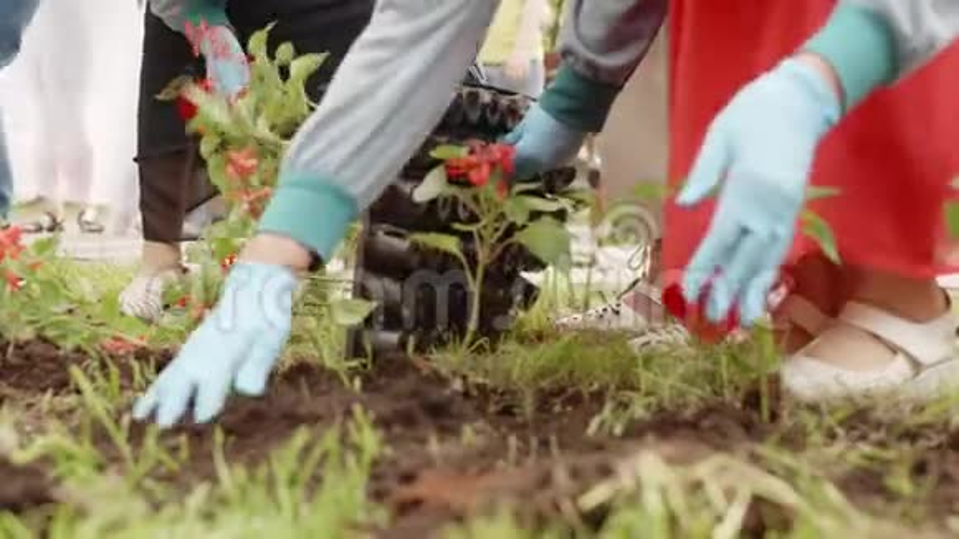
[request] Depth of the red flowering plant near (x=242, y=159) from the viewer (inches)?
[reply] I'd say 79 inches.
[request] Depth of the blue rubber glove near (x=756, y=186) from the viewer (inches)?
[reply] I'd say 57 inches.
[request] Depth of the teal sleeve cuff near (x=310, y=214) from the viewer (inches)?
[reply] I'd say 68 inches.
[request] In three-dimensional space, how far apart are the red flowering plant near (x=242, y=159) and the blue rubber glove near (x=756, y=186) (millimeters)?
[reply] ~703 millimeters
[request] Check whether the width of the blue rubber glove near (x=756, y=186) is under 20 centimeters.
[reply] yes
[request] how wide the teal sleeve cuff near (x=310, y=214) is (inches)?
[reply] roughly 3 inches
